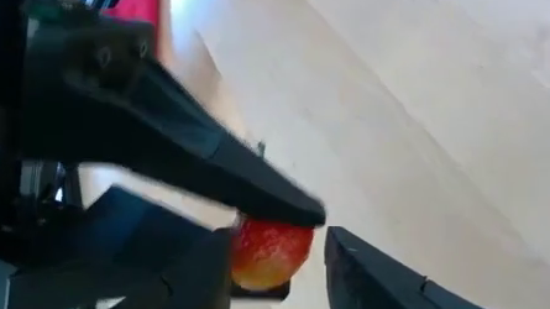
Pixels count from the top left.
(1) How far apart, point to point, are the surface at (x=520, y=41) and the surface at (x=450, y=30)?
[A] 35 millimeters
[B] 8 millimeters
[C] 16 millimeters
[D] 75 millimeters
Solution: [A] 35 millimeters
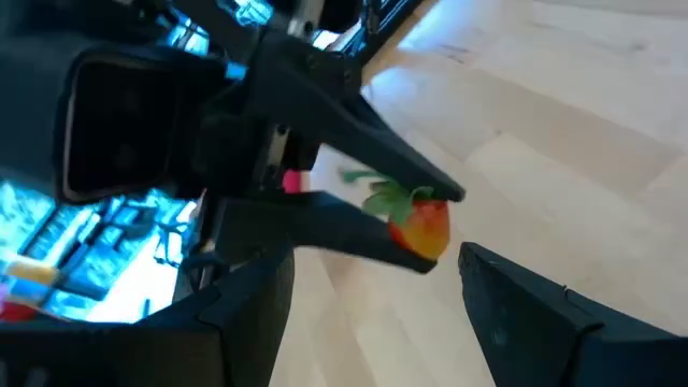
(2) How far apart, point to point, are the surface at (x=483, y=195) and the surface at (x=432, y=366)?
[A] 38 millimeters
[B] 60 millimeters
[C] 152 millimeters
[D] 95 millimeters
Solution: [C] 152 millimeters
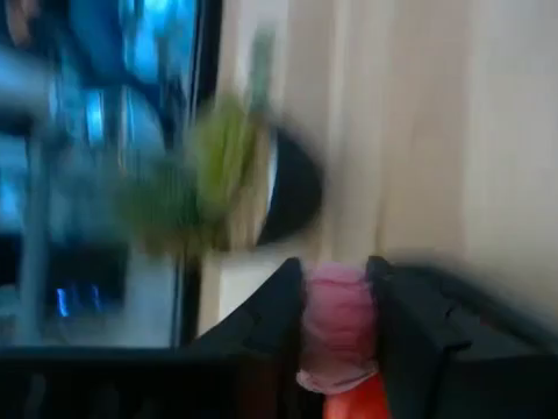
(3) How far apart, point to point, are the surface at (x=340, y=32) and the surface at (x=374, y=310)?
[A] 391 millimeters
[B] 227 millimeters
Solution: [B] 227 millimeters
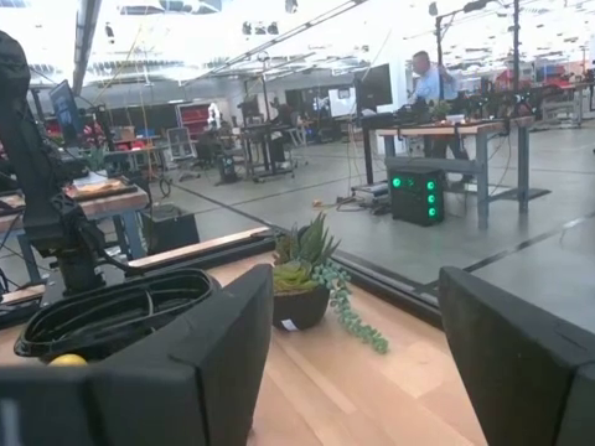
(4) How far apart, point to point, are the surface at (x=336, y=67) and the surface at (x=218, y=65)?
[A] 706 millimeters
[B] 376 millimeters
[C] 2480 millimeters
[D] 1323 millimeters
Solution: [D] 1323 millimeters
